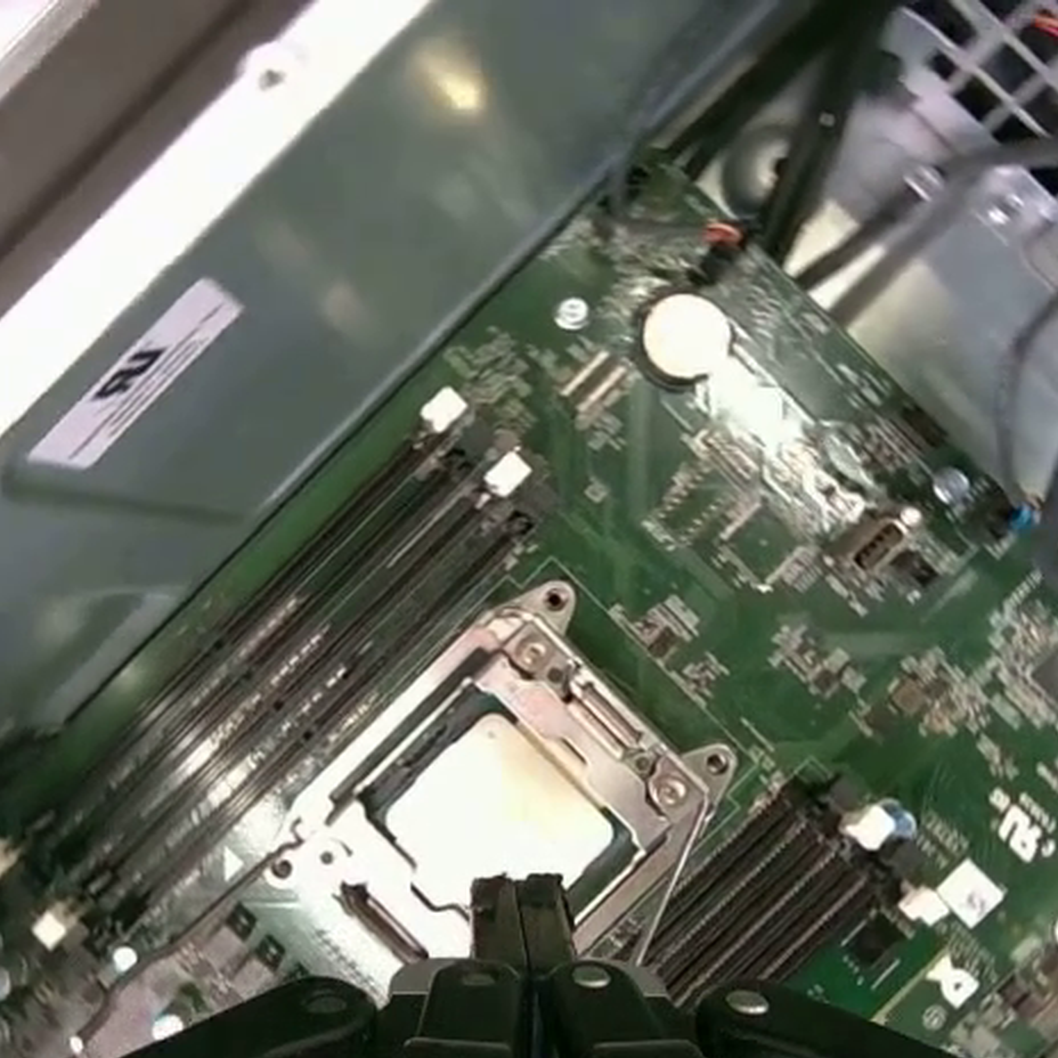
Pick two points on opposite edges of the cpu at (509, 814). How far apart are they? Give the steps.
Actual size ≈ 4.3 cm
Endpoints: (428, 897), (555, 769)
Size in pixels = √((555 − 428)² + (897 − 769)²) = 180 px
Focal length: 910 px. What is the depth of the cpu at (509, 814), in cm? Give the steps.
Distance = focal length × actual size ÷ size in pixels = 910 × 4.3 ÷ 180 = 21.7 cm
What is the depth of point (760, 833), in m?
0.21
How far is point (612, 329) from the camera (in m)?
0.22
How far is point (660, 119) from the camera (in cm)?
21.6
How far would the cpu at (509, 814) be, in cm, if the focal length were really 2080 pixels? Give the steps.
Distance = focal length × actual size ÷ size in pixels = 2080 × 4.3 ÷ 180 = 49.7 cm
